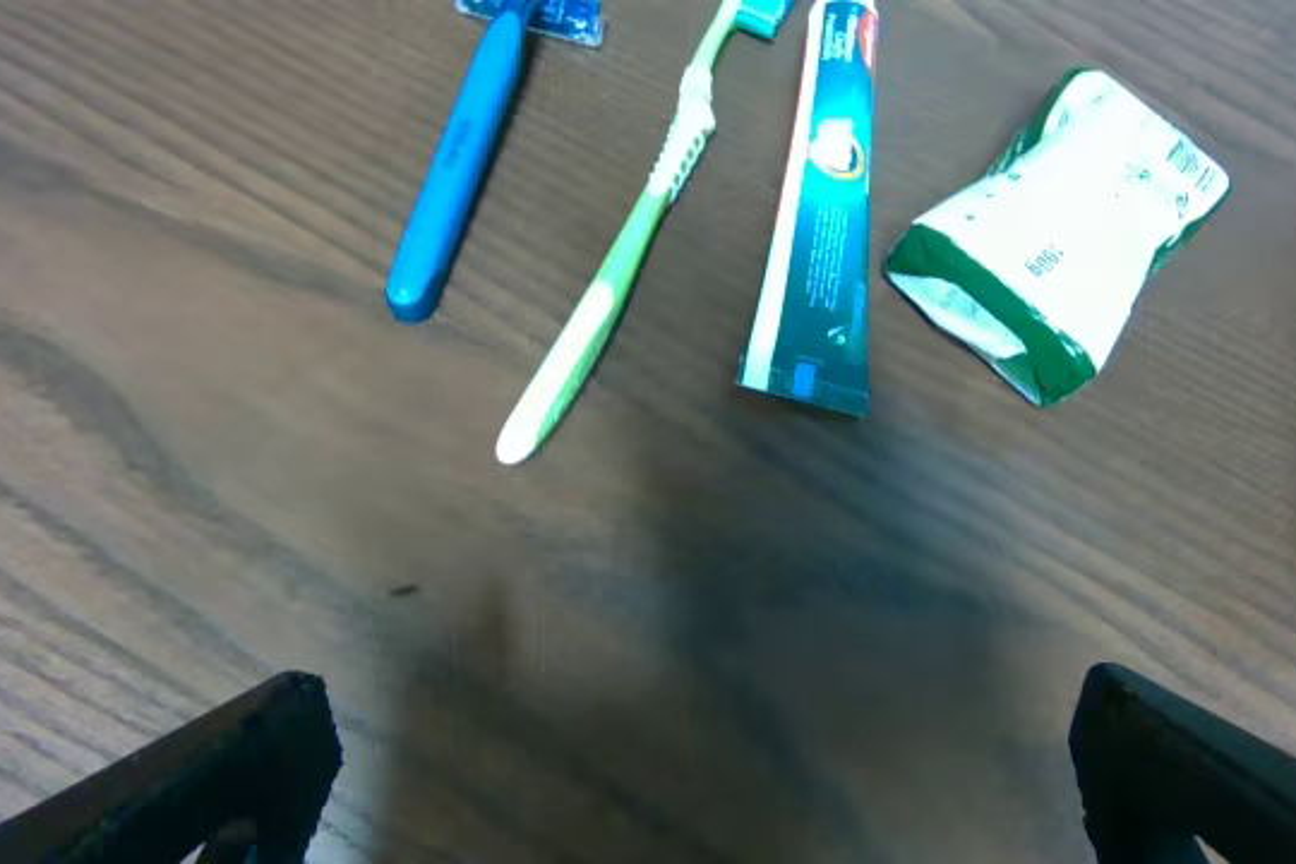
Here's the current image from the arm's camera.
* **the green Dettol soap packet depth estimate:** 18 centimetres
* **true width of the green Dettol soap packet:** 5 centimetres
